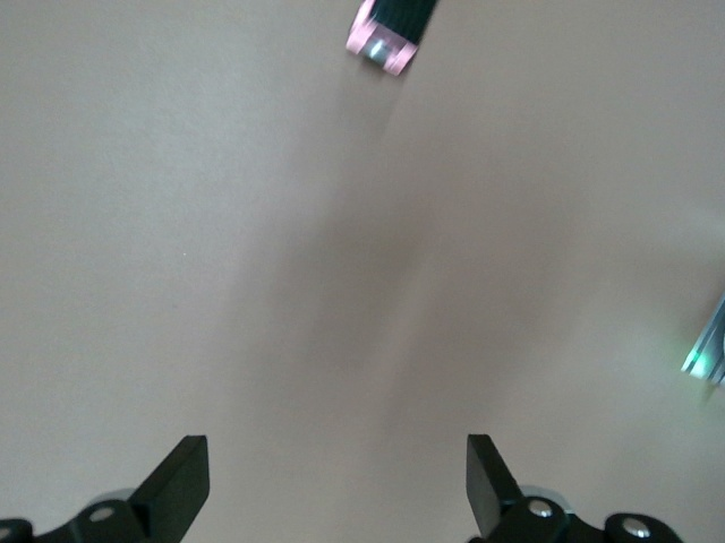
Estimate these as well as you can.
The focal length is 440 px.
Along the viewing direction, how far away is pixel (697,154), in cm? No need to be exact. ~46 centimeters
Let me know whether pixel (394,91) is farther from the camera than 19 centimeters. yes
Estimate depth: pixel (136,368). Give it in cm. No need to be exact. ~38 centimeters
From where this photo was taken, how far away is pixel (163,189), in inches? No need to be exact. ~14 inches
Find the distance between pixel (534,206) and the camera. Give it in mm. ~428 millimeters
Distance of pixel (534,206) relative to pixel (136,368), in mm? ~395 millimeters
